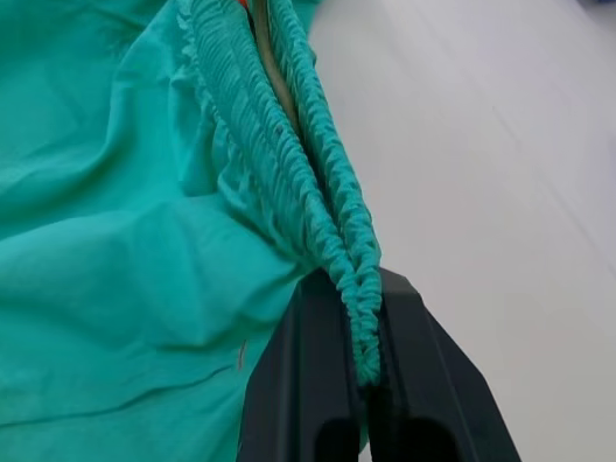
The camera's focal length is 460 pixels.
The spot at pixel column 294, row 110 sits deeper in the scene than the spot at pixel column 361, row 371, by 27 mm.
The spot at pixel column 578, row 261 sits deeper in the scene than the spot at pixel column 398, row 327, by 263 mm.
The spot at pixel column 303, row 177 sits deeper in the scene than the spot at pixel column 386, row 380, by 21 mm.
